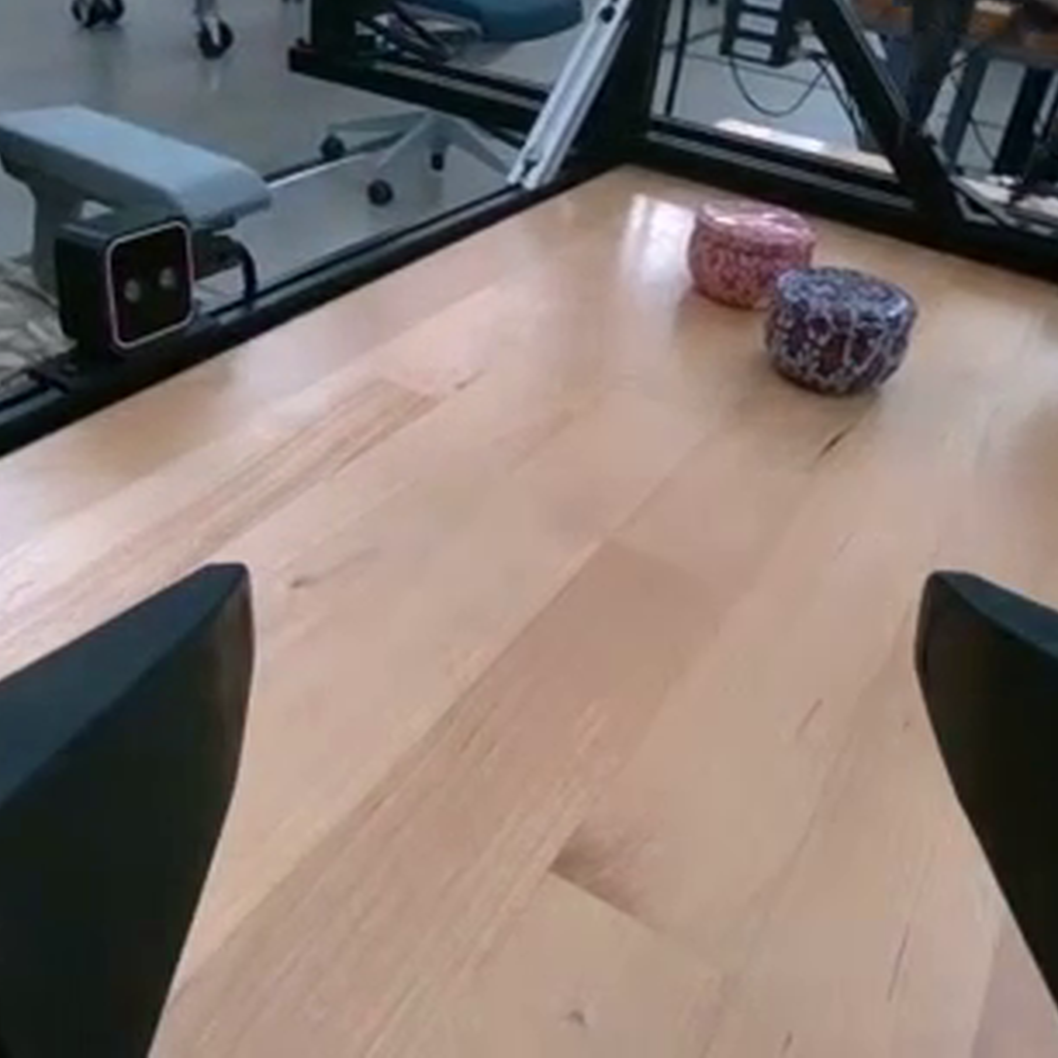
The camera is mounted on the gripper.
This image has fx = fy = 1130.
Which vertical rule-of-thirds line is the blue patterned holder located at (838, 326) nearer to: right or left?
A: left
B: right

B

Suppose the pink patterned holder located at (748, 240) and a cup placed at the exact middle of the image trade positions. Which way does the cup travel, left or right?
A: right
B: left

A

